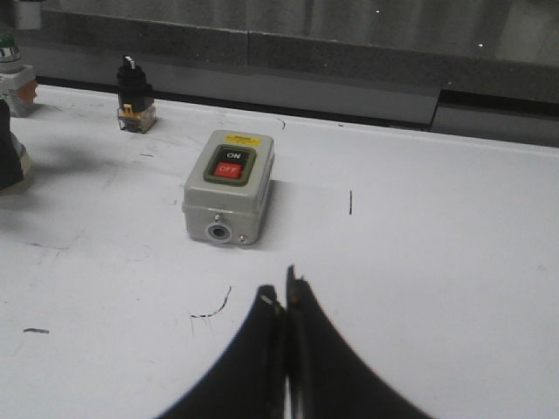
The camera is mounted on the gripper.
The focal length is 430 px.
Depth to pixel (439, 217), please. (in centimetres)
About 39 centimetres.
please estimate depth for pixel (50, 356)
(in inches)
Maybe 10 inches.
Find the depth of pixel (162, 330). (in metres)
0.27 metres, roughly.
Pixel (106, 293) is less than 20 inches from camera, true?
Yes
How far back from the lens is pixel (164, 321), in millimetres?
277 millimetres from the camera.
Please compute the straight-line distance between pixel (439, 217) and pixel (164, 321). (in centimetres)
Looks like 25 centimetres.
